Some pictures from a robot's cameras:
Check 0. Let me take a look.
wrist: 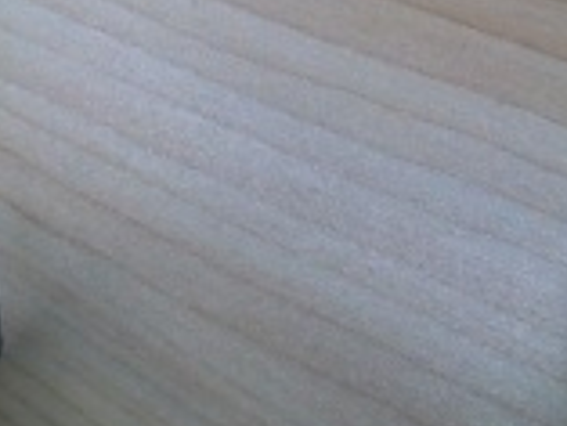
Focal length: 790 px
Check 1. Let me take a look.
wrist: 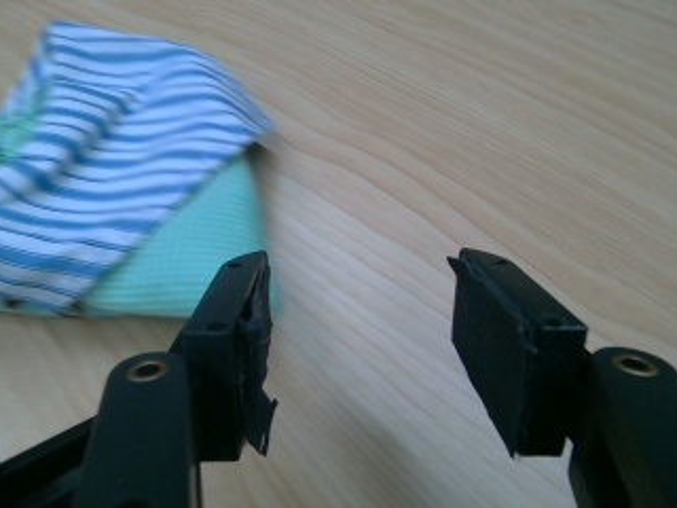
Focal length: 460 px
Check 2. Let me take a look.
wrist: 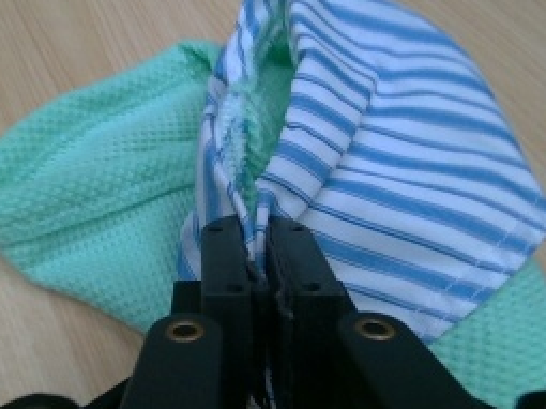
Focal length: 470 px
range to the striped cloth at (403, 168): 5.2 in
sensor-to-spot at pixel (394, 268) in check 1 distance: 6.6 in
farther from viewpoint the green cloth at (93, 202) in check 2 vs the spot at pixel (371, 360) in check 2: the green cloth at (93, 202) in check 2
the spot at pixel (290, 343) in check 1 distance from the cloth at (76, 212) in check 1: 3.5 in
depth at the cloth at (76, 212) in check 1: 6.3 in
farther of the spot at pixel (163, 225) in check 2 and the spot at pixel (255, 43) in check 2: the spot at pixel (255, 43) in check 2
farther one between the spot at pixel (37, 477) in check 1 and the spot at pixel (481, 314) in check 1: the spot at pixel (481, 314) in check 1
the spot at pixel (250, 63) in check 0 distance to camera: 4.7 in
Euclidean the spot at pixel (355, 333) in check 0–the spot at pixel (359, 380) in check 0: 0.2 in
